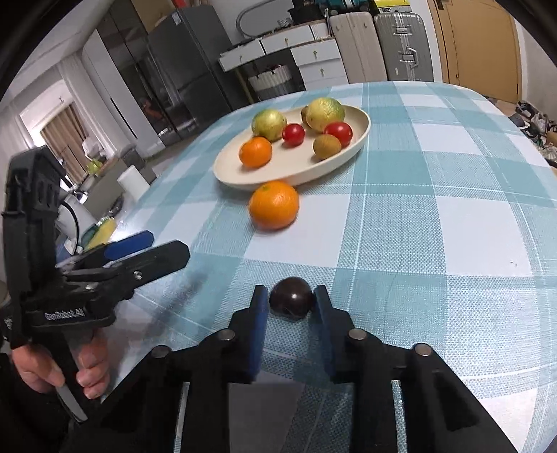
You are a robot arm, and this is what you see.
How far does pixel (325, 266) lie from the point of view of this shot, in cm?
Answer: 14.4
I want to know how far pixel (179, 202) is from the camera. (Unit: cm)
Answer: 30.1
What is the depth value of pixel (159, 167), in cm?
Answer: 228.1
